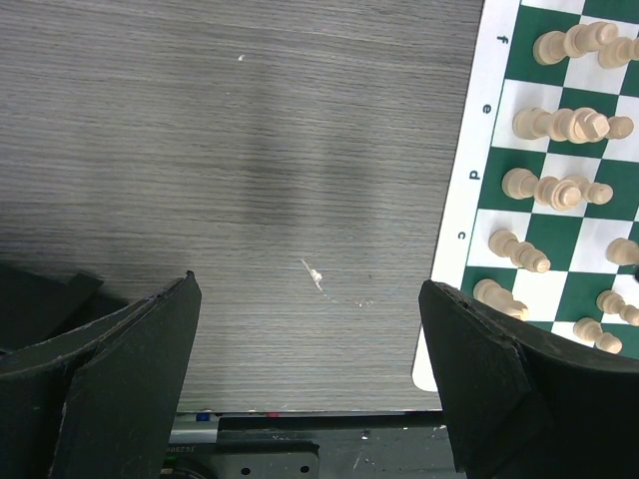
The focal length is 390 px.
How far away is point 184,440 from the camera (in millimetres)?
261

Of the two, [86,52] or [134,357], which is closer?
[134,357]

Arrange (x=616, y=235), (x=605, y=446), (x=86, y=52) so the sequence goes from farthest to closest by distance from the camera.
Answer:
(x=616, y=235)
(x=86, y=52)
(x=605, y=446)

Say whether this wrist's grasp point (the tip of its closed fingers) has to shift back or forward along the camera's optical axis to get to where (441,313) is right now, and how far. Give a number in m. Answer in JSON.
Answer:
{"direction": "back", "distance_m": 0.023}

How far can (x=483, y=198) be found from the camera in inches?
9.28

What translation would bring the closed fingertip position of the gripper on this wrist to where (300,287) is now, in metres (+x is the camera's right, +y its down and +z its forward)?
(-0.009, 0.010, 0.090)

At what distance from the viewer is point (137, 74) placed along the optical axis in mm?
195

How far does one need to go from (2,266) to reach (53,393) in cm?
19.2

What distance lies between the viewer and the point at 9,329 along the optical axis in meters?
0.16

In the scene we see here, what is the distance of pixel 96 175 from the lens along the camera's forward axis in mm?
206

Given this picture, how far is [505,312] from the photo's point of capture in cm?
22.1

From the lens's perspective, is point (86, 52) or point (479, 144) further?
point (479, 144)

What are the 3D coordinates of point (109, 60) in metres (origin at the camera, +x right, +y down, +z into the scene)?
(-0.104, -0.089, 0.191)

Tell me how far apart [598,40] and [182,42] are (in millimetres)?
197

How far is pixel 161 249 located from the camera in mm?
222

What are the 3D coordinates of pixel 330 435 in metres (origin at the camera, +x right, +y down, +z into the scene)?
(0.007, 0.136, 0.274)

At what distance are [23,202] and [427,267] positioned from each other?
0.758ft

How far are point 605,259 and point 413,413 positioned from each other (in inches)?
6.62

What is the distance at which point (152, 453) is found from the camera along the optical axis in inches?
4.16

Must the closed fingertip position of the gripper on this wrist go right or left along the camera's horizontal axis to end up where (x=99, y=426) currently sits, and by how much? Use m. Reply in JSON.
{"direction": "left", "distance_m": 0.042}

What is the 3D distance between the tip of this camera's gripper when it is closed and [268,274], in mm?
89

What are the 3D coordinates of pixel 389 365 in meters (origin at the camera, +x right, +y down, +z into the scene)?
(0.047, 0.084, 0.264)

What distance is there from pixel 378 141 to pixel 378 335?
0.12m

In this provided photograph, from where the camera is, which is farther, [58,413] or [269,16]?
[269,16]

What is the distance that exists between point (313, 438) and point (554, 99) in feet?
0.87

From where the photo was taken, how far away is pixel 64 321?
0.18 meters

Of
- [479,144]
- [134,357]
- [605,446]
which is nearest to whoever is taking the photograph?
[605,446]
